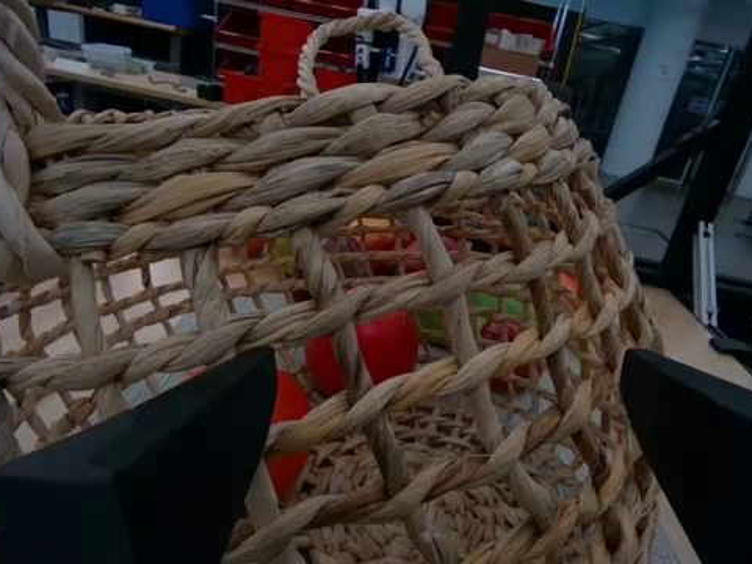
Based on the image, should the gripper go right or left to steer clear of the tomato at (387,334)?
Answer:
Right
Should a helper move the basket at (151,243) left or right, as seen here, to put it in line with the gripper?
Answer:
Right
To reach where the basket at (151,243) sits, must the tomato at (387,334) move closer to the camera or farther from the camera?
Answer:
Closer
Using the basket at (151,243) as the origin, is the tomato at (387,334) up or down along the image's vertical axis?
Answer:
Down
